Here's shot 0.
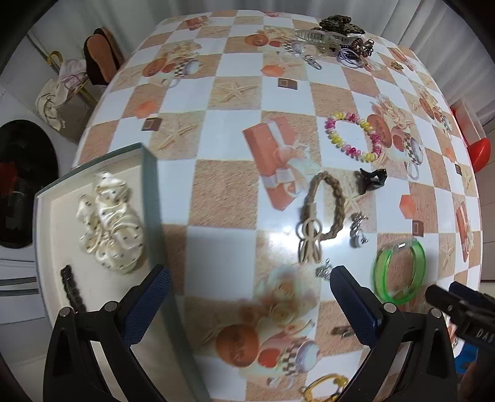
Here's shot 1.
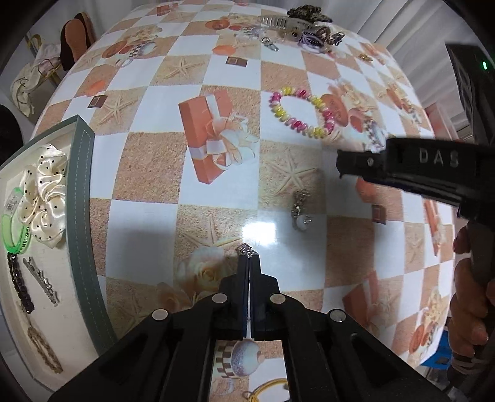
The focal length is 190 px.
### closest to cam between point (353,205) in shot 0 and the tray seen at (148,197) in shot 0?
the tray seen at (148,197) in shot 0

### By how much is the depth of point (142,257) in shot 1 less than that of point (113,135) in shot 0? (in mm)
58 millimetres

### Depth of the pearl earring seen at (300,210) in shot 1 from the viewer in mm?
approximately 161 millimetres

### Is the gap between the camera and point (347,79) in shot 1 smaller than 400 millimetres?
yep

